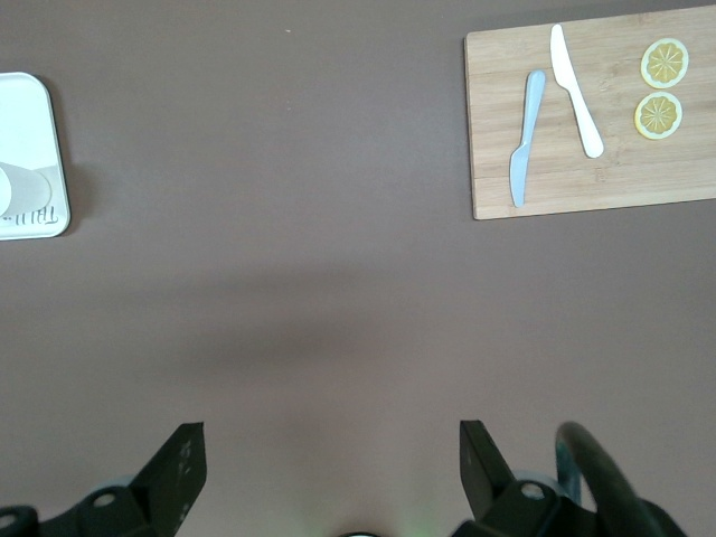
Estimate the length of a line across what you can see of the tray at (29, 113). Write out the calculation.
True span: about 22.0 cm
Edge pixels: (35, 77), (35, 238)
Span in pixels = 238 - 77 = 161 px
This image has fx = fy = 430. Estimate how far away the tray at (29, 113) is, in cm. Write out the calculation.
Depth = focal length * true span / span in pixels = 430 * 22.0 / 161 = 58.8 cm
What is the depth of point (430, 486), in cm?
66.5
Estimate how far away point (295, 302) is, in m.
0.626
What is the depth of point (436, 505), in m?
0.670
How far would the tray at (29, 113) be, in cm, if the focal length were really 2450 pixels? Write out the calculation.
Depth = focal length * true span / span in pixels = 2450 * 22.0 / 161 = 334.8 cm
